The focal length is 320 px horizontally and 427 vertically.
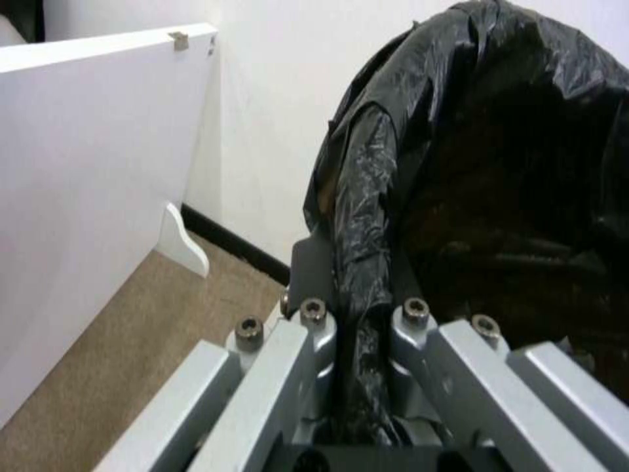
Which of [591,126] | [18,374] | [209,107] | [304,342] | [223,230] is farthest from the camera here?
[223,230]

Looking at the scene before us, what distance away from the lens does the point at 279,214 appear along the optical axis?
0.86 m

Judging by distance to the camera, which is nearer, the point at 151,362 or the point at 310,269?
the point at 310,269

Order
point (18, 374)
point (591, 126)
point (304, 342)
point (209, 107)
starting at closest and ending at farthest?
point (304, 342) → point (591, 126) → point (18, 374) → point (209, 107)

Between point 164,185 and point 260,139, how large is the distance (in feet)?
0.77

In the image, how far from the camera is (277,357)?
0.263 ft

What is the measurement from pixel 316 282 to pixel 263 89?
2.131 feet

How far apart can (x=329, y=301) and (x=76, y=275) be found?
1.869ft

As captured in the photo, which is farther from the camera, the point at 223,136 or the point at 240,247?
the point at 240,247

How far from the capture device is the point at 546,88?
0.14 metres

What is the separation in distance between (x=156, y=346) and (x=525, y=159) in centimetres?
67.5

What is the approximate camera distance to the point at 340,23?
2.052 ft

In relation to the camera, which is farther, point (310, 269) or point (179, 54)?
point (179, 54)

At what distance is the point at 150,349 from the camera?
637 mm

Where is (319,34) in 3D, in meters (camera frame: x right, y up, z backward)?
(0.009, 0.300, -0.634)

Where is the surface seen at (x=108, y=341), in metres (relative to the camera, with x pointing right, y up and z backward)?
(-0.395, -0.151, -0.607)

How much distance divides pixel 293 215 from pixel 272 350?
777mm

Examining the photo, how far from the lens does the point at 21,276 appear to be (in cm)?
40.7

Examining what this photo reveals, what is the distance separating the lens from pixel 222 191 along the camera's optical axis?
0.85 metres

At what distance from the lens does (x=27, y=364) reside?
1.540 feet

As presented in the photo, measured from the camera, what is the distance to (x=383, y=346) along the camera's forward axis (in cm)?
9.7

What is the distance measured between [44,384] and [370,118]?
0.65 m

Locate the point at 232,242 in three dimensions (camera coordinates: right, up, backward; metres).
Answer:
(-0.231, -0.014, -0.907)
